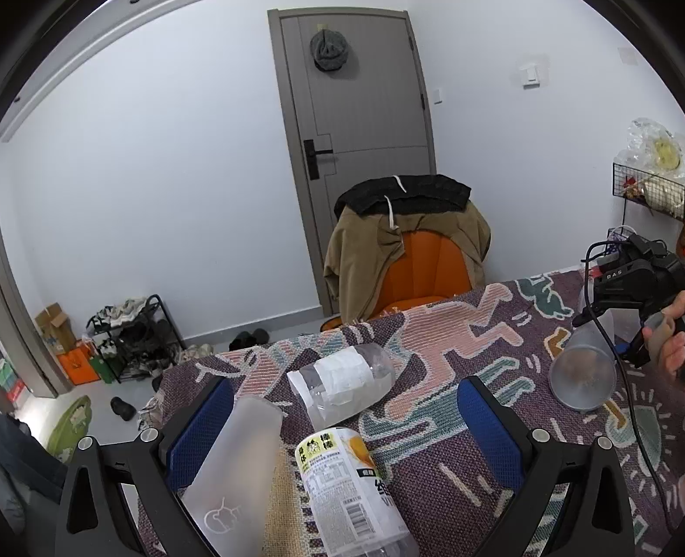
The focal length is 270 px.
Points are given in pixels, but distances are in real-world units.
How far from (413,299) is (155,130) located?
1646 mm

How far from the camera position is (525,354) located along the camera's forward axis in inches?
11.69

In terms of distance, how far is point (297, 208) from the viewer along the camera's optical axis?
1.494m

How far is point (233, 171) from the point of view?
1.320 meters

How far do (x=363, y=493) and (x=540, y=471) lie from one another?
0.142 m

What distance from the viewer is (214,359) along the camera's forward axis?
1.096ft

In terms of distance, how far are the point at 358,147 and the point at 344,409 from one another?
4.874 ft

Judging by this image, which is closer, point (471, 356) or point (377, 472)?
point (377, 472)

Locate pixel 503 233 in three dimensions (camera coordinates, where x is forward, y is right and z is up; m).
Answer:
(1.142, 0.789, 0.236)

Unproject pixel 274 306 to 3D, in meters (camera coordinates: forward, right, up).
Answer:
(1.695, -0.443, -0.176)

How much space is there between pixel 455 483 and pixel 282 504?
0.531 feet

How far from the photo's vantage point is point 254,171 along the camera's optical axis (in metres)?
1.350

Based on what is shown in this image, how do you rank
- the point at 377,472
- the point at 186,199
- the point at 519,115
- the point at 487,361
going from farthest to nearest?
the point at 186,199 → the point at 519,115 → the point at 487,361 → the point at 377,472

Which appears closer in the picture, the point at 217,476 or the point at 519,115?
the point at 217,476

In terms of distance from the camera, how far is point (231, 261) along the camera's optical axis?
1512 millimetres

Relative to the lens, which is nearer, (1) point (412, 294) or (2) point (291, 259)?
(1) point (412, 294)

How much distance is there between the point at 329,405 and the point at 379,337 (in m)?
0.136

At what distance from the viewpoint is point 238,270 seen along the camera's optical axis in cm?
154.5

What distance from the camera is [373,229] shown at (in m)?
0.900

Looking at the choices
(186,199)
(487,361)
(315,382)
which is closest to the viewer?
(315,382)

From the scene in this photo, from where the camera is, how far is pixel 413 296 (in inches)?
41.31

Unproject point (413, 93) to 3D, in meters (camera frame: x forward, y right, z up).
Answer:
(1.345, 0.435, 1.163)

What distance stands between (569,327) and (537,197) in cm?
81.7
